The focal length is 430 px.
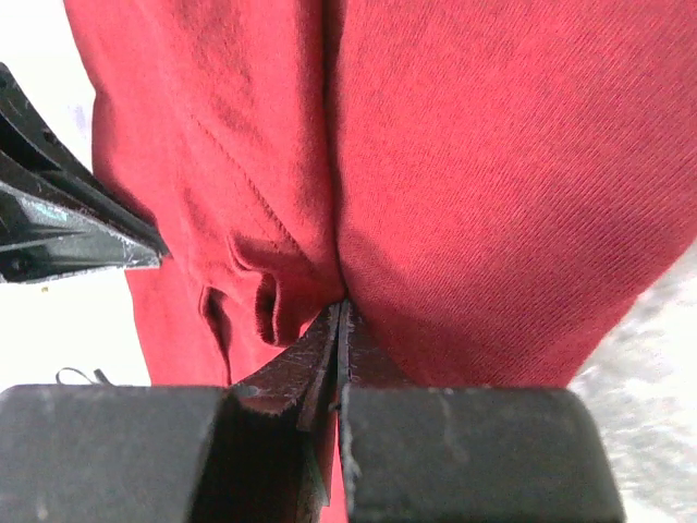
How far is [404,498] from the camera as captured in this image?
29 mm

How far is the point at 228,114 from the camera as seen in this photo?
12.9cm

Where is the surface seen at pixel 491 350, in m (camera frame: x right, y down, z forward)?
(0.033, 0.022, 0.105)

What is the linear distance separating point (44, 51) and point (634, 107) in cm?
31.2

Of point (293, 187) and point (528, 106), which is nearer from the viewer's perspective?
point (528, 106)

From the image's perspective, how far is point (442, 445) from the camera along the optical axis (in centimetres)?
3.1

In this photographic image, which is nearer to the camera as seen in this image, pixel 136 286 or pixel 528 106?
pixel 528 106

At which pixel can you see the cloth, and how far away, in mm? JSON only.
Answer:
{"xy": [490, 163], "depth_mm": 89}

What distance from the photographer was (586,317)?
0.292 feet

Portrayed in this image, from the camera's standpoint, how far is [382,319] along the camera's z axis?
0.124 m

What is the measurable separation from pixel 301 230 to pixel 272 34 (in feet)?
0.172

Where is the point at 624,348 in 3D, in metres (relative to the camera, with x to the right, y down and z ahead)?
(0.058, 0.019, 0.092)

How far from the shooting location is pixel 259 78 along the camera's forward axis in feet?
0.389

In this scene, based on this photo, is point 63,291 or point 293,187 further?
point 63,291

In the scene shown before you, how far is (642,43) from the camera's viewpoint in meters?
0.067

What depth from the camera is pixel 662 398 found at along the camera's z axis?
90 millimetres

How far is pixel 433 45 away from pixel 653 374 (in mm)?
84

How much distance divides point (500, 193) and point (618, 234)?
0.023 m
